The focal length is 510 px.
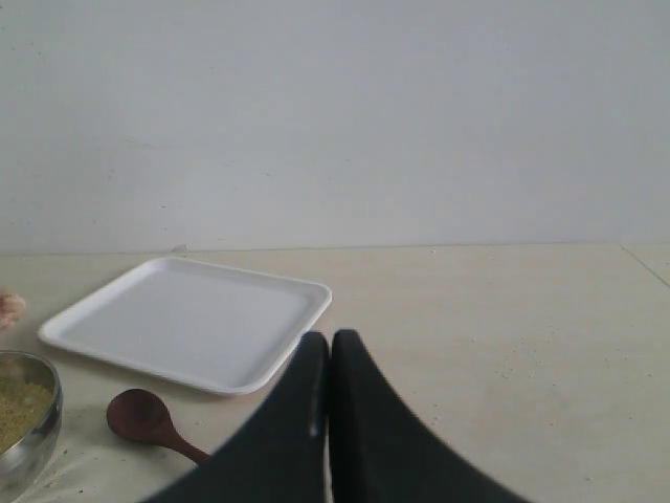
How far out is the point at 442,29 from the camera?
1.934 feet

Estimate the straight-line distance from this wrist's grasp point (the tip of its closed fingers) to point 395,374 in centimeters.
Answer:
36.0

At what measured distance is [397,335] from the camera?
517mm

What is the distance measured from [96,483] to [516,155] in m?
0.562

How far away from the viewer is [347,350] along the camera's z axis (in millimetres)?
103

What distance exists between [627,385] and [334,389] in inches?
17.48

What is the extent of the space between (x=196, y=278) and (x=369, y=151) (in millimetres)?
266

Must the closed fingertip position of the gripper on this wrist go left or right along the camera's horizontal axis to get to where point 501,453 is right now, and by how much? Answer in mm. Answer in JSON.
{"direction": "right", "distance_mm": 124}

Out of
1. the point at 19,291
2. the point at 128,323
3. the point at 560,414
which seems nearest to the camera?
the point at 560,414

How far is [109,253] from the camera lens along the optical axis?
70.7 cm

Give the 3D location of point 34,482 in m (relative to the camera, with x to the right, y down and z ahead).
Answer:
(-0.208, 0.175, 0.361)

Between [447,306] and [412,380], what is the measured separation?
0.133 meters

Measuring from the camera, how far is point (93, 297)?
0.584 m

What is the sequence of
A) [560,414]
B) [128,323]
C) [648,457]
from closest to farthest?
[648,457]
[560,414]
[128,323]

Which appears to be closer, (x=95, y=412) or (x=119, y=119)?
(x=95, y=412)

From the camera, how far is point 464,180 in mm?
671

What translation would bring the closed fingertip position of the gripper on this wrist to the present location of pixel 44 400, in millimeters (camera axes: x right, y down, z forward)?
(-204, 89, 250)

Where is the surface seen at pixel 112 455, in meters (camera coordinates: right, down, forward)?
(-0.162, 0.166, 0.384)

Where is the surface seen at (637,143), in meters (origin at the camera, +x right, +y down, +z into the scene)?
(0.377, -0.108, 0.646)

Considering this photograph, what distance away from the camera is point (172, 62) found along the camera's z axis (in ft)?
1.990

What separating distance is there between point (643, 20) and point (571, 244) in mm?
283

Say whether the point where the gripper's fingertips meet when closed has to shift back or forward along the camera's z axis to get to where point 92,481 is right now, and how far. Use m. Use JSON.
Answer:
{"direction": "forward", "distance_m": 0.243}

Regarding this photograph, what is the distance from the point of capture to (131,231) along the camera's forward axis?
70.1 centimetres

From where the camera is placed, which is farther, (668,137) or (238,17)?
(668,137)

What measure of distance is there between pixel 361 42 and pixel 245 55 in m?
0.136

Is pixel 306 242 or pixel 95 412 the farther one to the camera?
pixel 306 242

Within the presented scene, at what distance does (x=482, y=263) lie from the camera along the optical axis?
0.661 metres
